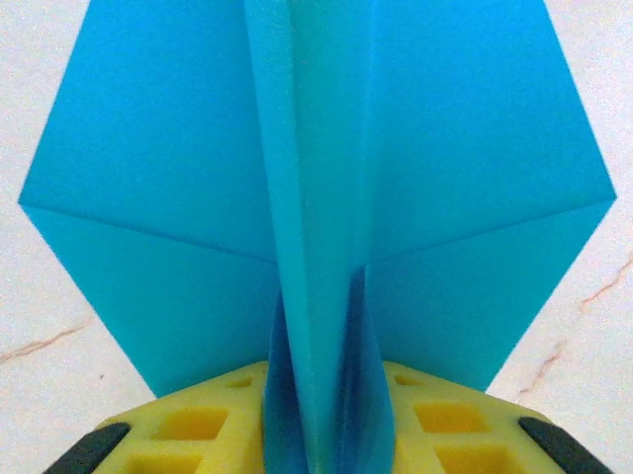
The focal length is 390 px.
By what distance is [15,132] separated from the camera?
0.296 ft

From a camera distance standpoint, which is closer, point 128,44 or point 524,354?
point 128,44

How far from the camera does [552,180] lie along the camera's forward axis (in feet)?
0.32

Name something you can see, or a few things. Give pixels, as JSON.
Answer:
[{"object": "paper plane", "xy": [316, 148]}]

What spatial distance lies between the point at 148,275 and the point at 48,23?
62 mm

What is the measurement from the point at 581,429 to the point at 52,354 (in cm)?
14.3

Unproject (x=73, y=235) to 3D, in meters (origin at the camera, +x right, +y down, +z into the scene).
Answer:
(-0.054, 0.000, 0.085)

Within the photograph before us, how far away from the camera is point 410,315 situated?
0.10m

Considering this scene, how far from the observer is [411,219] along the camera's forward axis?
0.314 ft

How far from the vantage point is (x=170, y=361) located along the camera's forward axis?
91 millimetres

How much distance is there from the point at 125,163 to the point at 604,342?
0.427 feet

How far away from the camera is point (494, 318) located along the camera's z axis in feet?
0.33

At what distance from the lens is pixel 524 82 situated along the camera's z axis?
0.298ft

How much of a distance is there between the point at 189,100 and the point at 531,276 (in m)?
0.09

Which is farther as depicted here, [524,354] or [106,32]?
[524,354]

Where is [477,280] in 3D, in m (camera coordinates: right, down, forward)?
(0.040, 0.011, 0.097)

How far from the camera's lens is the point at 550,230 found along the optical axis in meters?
0.10
